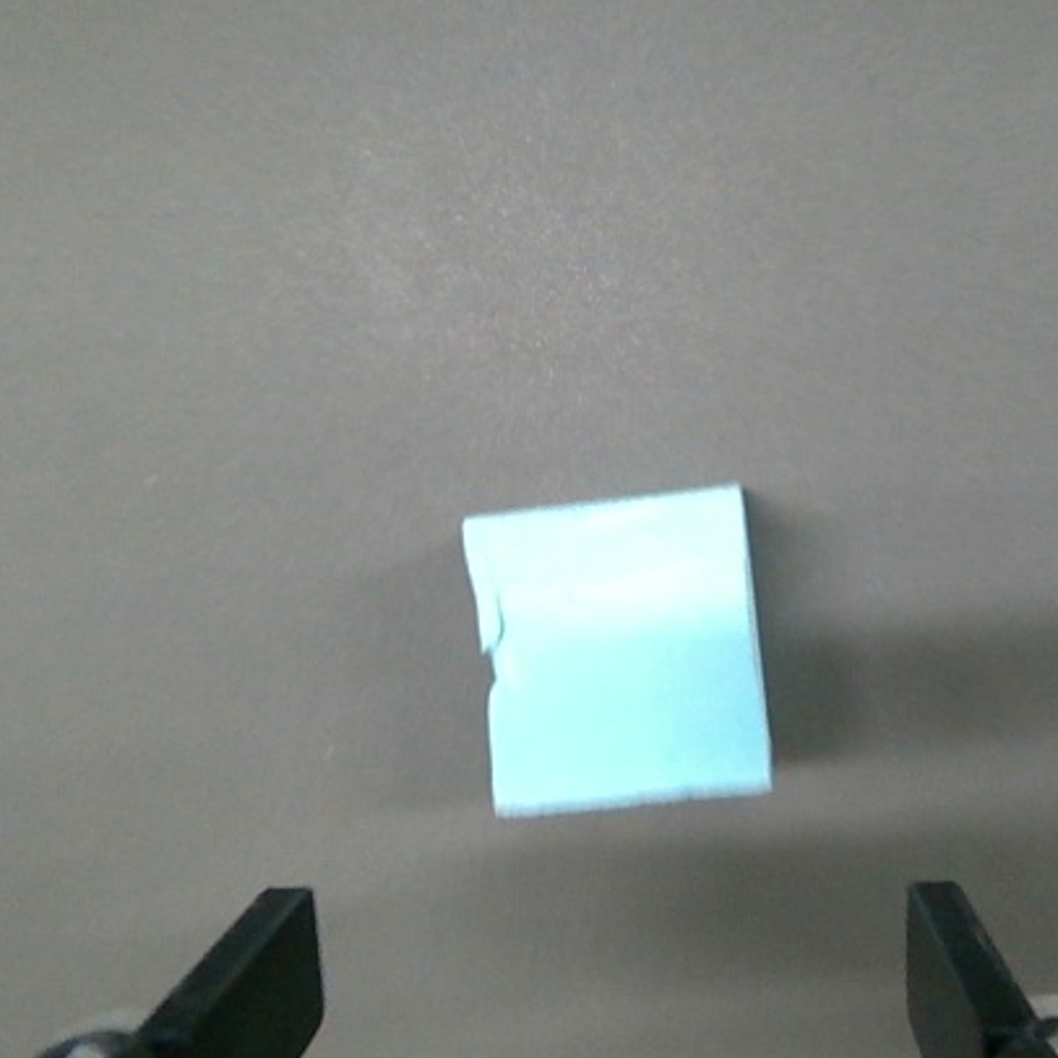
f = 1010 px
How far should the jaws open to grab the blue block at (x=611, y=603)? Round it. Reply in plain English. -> About 0.06 metres, judging by the image.
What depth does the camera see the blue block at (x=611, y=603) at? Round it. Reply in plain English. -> I'd estimate 0.21 metres.
